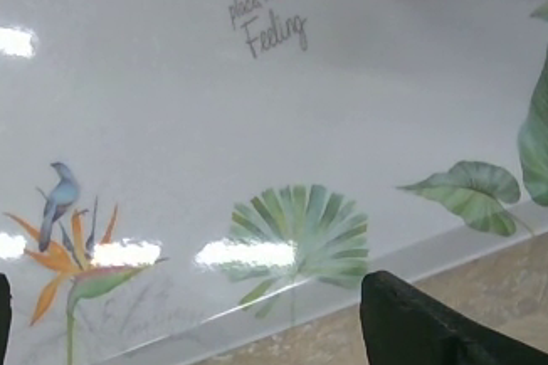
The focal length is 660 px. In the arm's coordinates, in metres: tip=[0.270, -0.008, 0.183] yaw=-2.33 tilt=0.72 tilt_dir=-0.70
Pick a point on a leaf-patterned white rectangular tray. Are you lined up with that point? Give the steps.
Leaf-patterned white rectangular tray: pixel (68, 46)
Going straight down, the gripper lands at: (205, 186)
Offset right in the image ≈ -0.063 m
Offset up in the image ≈ 0.065 m
Image right, in the arm's axes = (cos(yaw), sin(yaw)) = (cos(-2.33), sin(-2.33)) = (-0.688, -0.725)
Image up, in the arm's axes = (-sin(yaw), cos(yaw)) = (0.725, -0.688)
Move = offset right × image right + offset up × image up = -0.063 × (-0.688, -0.725) + 0.065 × (0.725, -0.688) = (0.090, 0.001) m
Target = tip + move = (0.270, -0.008) + (0.090, 0.001) = (0.360, -0.007) m
Distance to move = √(0.090² + 0.001²) = 0.090 m
Lined up (within 0.02 m)? 0.090 ≥ 0.02, so no
